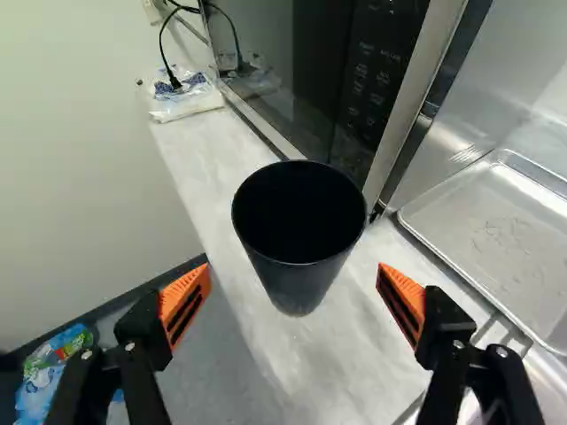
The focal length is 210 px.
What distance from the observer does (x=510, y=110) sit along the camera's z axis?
29.2cm

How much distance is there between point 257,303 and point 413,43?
290 mm

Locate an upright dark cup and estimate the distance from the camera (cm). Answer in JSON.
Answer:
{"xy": [299, 284], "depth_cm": 14.7}

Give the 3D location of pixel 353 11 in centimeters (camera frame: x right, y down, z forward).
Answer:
(4.8, -16.6, 16.3)

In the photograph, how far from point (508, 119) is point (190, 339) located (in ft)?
4.08

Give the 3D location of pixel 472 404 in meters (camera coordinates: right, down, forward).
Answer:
(0.182, 0.183, 0.205)

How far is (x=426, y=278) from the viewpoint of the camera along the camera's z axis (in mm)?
281

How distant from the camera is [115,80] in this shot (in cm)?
52.0

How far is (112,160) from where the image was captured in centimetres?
64.6

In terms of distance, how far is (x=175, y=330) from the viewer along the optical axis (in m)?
0.13

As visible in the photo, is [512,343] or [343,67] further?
[512,343]

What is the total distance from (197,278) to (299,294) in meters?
0.08

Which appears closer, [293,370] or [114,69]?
[293,370]

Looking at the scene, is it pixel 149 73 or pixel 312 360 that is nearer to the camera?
pixel 312 360

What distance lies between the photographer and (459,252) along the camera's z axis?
294mm

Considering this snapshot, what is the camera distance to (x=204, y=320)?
1010mm

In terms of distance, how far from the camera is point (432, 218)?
0.33 m

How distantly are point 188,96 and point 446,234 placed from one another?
2.014 feet
